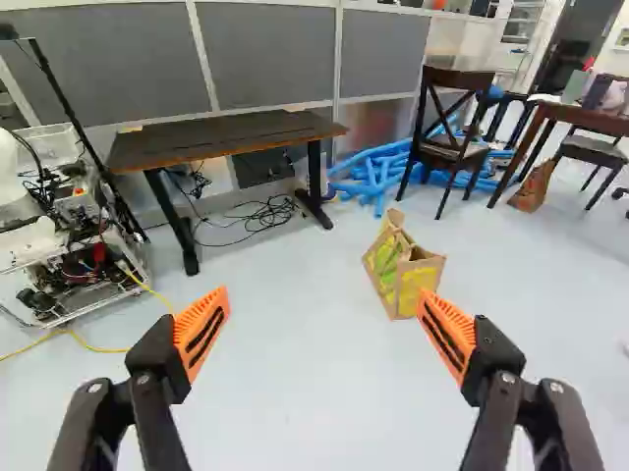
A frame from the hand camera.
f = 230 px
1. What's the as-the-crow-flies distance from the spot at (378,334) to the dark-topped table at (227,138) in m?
Approximately 1.140 metres
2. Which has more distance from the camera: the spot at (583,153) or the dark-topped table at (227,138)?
The spot at (583,153)
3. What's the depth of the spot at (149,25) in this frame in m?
Approximately 1.097 metres
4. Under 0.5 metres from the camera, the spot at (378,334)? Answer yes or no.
No
